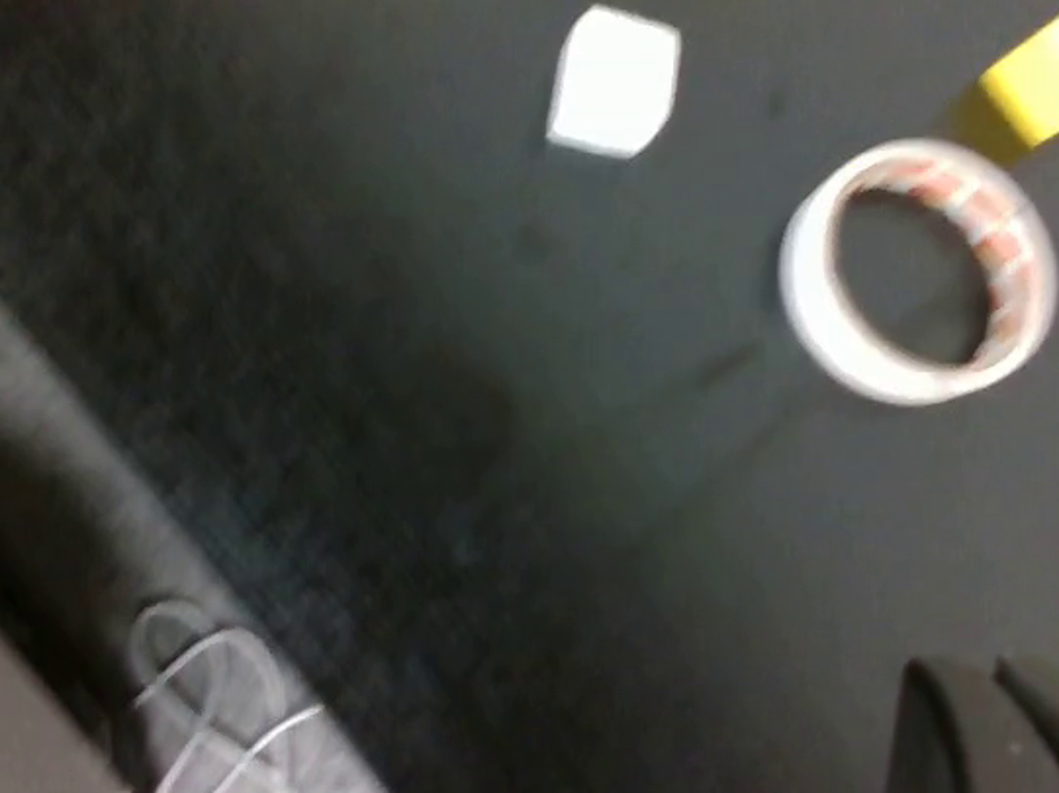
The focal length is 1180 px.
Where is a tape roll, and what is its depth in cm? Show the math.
Pixel: (944, 177)
Endpoints: (859, 158), (976, 391)
Apparent span = √((976 − 859)² + (391 − 158)²) = 261 px
Real span ≈ 9.2 cm
Depth = focal length × real span / apparent span = 1180 × 9.2 / 261 = 41.6 cm
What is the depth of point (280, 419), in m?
0.37
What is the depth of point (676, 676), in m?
0.39
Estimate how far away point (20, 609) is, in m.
1.10
